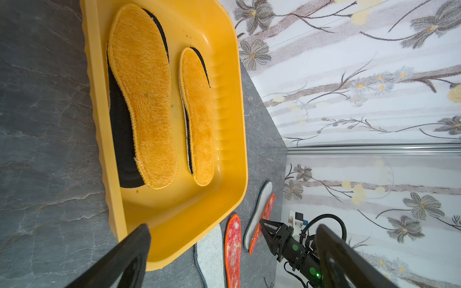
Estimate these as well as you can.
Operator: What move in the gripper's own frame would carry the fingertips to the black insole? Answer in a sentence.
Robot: The black insole is 139 mm to the left, 13 mm up and 118 mm forward.
